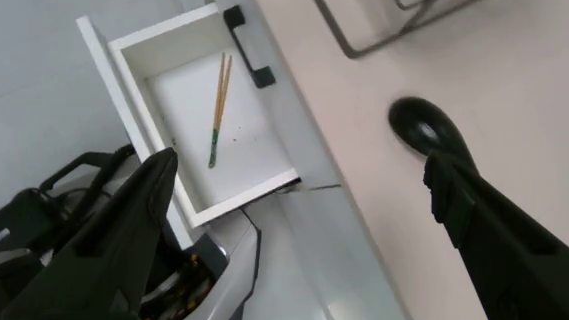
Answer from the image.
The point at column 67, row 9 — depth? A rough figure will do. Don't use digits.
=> ninety-five centimetres
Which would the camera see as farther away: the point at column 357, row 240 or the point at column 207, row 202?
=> the point at column 207, row 202
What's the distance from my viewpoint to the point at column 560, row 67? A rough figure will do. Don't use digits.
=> twenty-seven centimetres
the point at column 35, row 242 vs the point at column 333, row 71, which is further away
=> the point at column 35, row 242
